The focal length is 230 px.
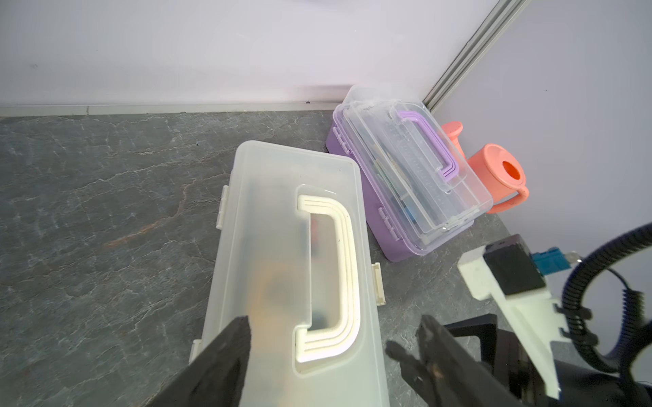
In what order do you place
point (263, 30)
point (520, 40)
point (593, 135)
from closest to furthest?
point (263, 30)
point (593, 135)
point (520, 40)

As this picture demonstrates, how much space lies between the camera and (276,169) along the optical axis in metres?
0.242

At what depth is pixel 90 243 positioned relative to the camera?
263 mm

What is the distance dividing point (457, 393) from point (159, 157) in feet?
1.338

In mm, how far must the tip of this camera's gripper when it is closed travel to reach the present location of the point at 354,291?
124

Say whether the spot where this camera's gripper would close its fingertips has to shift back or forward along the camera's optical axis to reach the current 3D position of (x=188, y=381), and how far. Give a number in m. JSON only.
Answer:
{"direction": "back", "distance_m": 0.033}

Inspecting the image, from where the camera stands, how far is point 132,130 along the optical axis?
340 millimetres

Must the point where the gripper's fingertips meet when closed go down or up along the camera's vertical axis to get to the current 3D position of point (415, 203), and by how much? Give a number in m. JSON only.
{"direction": "up", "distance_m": 0.046}

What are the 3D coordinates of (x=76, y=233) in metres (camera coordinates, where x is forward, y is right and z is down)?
(0.262, -0.289, 0.036)

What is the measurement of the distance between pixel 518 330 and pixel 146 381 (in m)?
0.329

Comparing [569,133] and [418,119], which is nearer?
[418,119]

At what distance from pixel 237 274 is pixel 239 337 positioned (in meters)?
0.109

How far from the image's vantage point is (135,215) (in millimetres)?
291

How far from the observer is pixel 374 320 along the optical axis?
0.696 feet

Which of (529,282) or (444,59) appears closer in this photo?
(529,282)

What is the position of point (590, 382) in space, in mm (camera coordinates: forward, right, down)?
(135, 156, 102)

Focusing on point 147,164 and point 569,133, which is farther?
point 569,133

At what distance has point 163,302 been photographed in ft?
0.854

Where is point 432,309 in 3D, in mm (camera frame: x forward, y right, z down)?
(370, 169, 166)

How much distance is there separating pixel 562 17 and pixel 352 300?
654 millimetres

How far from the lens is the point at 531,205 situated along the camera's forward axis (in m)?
0.518

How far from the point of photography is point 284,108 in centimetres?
46.6

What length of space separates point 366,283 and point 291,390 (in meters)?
0.102

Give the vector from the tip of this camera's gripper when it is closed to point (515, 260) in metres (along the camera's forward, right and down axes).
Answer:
(0.055, 0.124, -0.013)

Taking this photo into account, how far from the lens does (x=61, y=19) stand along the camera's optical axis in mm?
271

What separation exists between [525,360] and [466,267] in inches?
2.75

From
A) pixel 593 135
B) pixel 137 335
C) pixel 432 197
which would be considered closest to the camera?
pixel 137 335
